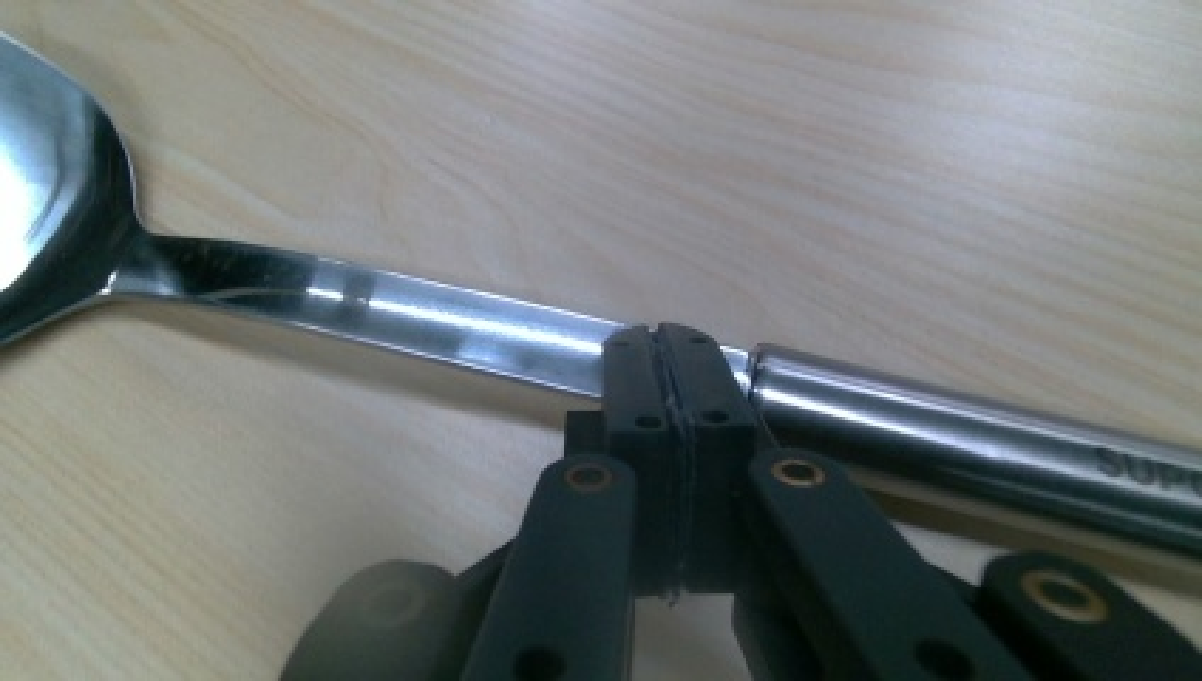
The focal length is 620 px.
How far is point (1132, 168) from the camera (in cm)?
14.8
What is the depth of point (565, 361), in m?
0.101
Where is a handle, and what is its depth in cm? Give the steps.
Position in the image: (1075, 472)
Opposite edges: (966, 493), (990, 403)
Apparent size = √((990 − 966)² + (493 − 403)²) = 93 px
Physical size ≈ 1.4 cm
Depth = focal length × physical size ÷ apparent size = 620 × 1.4 ÷ 93 = 9.3 cm
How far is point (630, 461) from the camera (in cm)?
7.3
